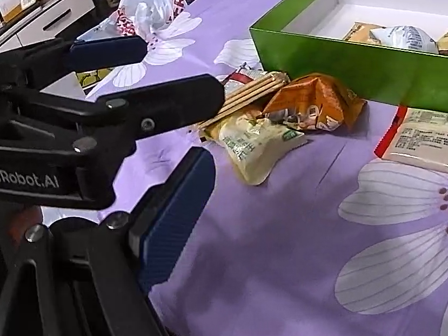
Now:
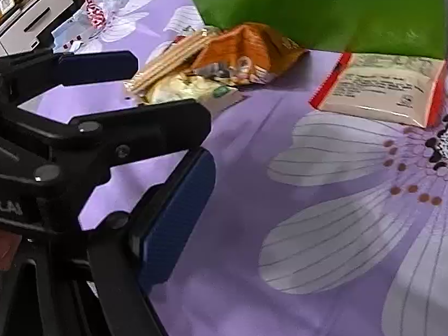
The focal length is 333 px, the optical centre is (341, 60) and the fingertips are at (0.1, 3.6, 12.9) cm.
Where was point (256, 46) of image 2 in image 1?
[329, 98]
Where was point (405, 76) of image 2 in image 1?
out of view
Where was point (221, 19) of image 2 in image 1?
[279, 60]
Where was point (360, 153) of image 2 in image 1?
[419, 198]
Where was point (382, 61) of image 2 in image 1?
[436, 118]
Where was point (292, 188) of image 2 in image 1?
[361, 226]
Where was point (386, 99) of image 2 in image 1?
[442, 153]
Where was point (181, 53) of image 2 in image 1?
[249, 95]
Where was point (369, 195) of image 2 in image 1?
[428, 234]
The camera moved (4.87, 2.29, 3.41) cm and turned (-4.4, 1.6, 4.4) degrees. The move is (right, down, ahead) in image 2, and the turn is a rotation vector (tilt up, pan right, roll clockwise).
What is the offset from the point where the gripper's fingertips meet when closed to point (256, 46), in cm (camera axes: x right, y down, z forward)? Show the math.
Match in image 1: (329, 98)
Lens distortion: small
Without the rotation = (329, 98) rotated by (4.4, -1.6, -4.4) degrees = (322, 73)
Disparity in x = 322 - 256 = 66 px
Pixels from centre = 322 - 341 = -19 px
Depth = (focal length * move right - pixels from centre * move ahead) / disparity = (333 * 4.87 - (-19) * 3.41) / 66 = (1621.71 - (-64.79)) / 66 = 1686.5 / 66 = 25.6 cm
Right of the camera = (x - centre x) * depth / focal length = (256 - 341) * 25.6 / 333 = -6.5 cm
Down from the camera = (y - centre y) * depth / focal length = (46 - 60) * 25.6 / 333 = -1.1 cm
Offset = (right, down, depth) - fingertips = (-6.5, -1.1, 25.6) - (0.1, 3.6, 12.9) = (-6.6, -4.7, 12.7) cm
Between the fingers? no
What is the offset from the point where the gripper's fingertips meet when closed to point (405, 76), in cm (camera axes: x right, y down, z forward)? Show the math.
Match in image 1: out of view, so can't triangulate
Depth by eye ≈ 23.9 cm
Right of the camera = (x - centre x) * depth / focal length = (405 - 341) * 23.9 / 333 = 4.6 cm
Down from the camera = (y - centre y) * depth / focal length = (76 - 60) * 23.9 / 333 = 1.1 cm
Offset = (right, down, depth) - fingertips = (4.6, 1.1, 23.9) - (0.1, 3.6, 12.9) = (4.5, -2.5, 11.0) cm
Between the fingers? no
